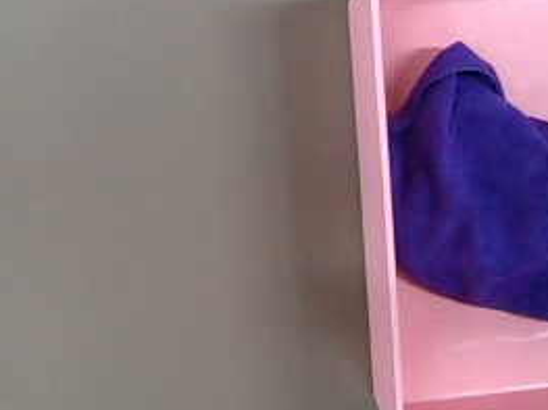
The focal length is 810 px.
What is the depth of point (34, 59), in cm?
54.9
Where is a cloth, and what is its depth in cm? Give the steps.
Position in the image: (503, 192)
Endpoints: (465, 300), (518, 110)
Apparent size = √((518 − 465)² + (300 − 110)²) = 197 px
Actual size ≈ 13.6 cm
Distance from the camera = focal length × actual size ÷ apparent size = 810 × 13.6 ÷ 197 = 55.9 cm
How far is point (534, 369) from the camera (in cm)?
59.0
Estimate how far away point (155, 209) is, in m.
0.568
